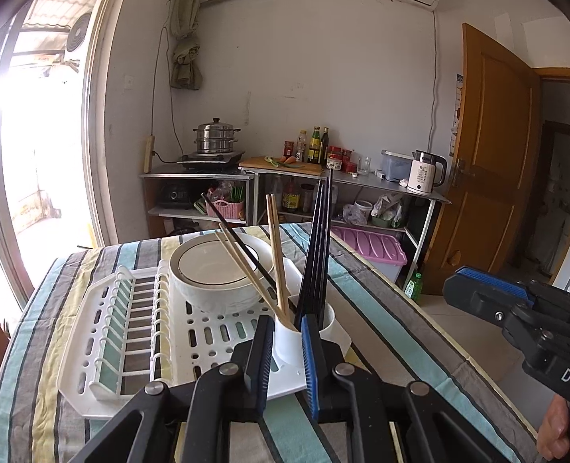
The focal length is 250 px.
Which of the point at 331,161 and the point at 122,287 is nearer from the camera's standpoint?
the point at 122,287

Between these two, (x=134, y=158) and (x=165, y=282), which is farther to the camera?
(x=134, y=158)

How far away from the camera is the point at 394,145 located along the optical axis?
151.7 cm

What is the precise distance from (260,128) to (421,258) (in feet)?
4.654

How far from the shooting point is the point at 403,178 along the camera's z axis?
138.0cm

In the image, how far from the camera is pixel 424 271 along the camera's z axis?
1.459 metres

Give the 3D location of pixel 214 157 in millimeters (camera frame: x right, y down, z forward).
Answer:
(-401, -433, 1325)

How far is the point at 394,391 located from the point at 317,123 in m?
1.697

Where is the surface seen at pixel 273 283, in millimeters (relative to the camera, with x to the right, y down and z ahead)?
(-14, 59, 276)

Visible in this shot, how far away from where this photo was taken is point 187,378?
0.746ft

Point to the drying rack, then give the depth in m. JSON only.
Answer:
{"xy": [105, 350], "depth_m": 0.222}

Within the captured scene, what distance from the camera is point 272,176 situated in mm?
1581

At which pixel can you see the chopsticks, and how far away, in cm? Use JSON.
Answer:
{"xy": [316, 251], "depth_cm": 29.1}

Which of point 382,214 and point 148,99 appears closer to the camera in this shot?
point 148,99

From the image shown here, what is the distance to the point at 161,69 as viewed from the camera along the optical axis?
1.186 meters

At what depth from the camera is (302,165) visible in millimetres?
1356

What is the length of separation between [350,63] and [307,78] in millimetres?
316

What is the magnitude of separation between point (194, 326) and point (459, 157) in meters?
1.545

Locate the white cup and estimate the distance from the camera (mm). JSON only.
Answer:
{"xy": [292, 342], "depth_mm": 243}

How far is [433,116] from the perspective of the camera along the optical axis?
54.58 inches
